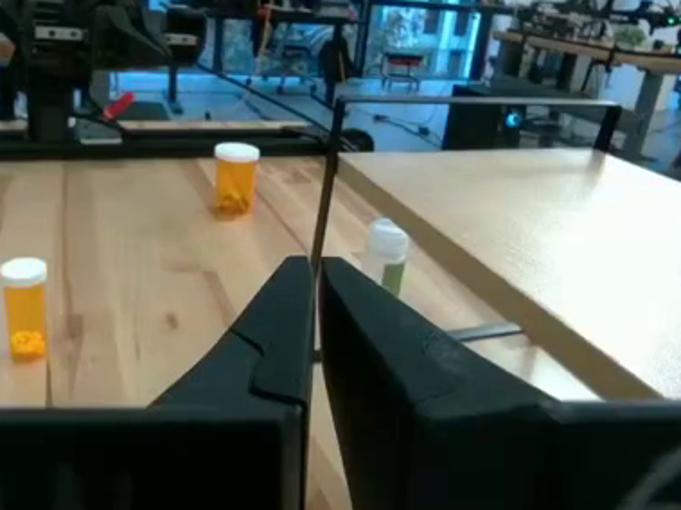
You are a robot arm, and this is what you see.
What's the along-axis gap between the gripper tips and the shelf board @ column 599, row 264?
About 4.1 in
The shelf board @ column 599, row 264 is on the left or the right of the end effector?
Right
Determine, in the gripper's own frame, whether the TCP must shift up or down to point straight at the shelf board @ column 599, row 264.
Down
